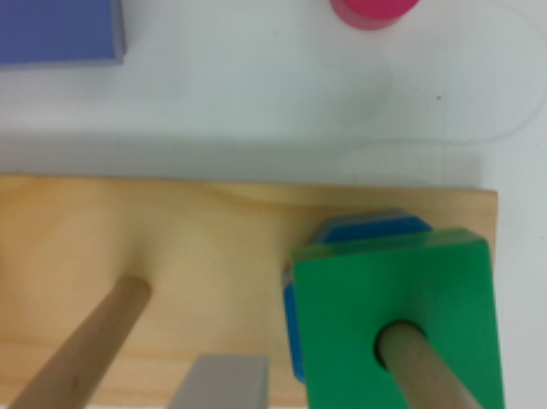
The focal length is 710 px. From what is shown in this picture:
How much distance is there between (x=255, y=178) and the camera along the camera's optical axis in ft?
0.951

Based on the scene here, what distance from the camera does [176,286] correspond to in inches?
10.84

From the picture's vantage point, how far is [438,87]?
11.31 inches

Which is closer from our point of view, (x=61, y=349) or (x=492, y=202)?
(x=61, y=349)

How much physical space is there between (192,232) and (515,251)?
132 mm

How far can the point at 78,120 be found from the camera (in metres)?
0.287

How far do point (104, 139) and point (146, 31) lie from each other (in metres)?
0.046

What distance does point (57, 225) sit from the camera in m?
0.272

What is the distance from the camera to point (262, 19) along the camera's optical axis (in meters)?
0.284

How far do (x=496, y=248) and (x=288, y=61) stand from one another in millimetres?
115

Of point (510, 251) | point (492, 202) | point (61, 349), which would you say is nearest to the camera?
point (61, 349)

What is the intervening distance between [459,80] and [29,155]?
6.85 inches

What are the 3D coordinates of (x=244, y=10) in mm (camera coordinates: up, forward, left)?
(77, 284, 12)

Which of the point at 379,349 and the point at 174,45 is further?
the point at 174,45

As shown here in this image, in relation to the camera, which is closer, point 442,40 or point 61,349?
point 61,349

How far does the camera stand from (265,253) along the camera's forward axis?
0.274 m

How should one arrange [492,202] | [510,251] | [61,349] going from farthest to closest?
[510,251] > [492,202] > [61,349]

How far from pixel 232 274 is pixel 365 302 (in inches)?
3.16

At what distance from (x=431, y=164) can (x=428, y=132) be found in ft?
0.044

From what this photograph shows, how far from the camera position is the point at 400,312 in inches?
8.12

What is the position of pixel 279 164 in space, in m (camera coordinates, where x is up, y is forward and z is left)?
(0.016, 0.289, -0.002)

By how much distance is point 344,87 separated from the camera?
0.941 ft

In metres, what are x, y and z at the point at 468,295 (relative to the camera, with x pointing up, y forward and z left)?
(-0.026, 0.206, -0.056)
